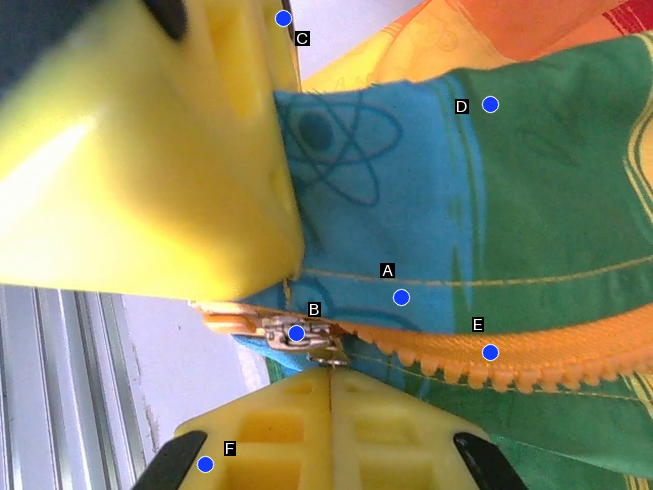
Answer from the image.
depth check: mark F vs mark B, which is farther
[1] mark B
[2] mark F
[1] mark B
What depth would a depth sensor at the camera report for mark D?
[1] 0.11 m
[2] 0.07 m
[2] 0.07 m
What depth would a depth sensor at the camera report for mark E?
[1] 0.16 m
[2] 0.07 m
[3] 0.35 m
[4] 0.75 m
[2] 0.07 m
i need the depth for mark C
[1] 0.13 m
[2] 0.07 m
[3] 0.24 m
[2] 0.07 m
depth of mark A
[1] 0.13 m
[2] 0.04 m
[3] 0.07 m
[3] 0.07 m
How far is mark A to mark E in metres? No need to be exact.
0.02 m.
